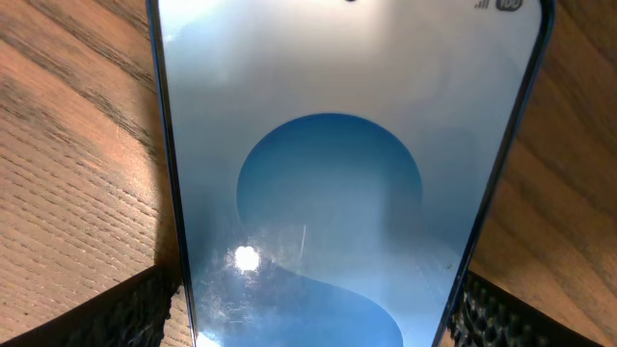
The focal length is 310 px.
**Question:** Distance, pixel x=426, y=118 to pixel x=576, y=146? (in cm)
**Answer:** 4.1 cm

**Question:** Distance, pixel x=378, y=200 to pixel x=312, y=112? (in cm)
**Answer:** 2.7 cm

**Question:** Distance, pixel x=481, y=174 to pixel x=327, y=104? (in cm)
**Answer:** 4.1 cm

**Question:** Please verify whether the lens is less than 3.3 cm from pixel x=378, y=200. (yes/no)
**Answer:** No

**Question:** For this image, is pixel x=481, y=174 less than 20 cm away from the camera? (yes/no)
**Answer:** Yes

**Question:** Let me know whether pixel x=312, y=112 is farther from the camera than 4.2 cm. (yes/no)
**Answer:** Yes

